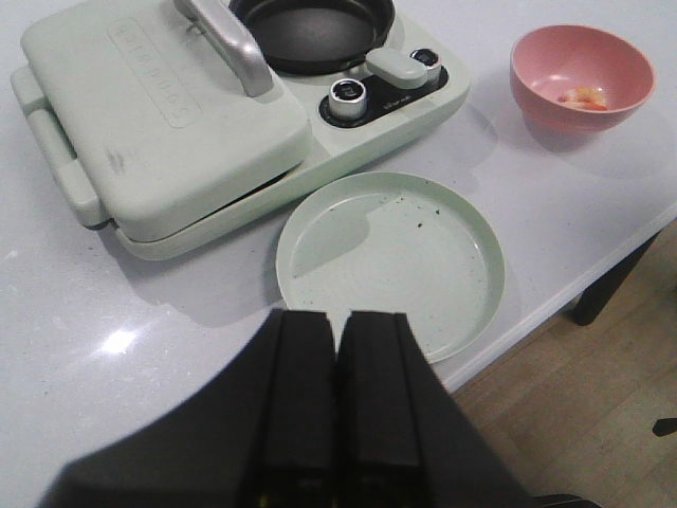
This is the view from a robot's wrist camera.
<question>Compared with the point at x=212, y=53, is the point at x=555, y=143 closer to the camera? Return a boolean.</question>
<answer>false</answer>
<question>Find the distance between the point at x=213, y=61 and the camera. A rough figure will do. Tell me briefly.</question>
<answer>About 0.42 m from the camera.</answer>
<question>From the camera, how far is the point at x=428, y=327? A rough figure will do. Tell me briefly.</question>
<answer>The point at x=428, y=327 sits about 0.41 m away.</answer>
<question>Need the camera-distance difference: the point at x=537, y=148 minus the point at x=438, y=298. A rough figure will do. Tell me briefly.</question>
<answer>By about 0.10 m.</answer>
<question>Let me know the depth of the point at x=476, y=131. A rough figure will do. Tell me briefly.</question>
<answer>The depth is 0.54 m.</answer>
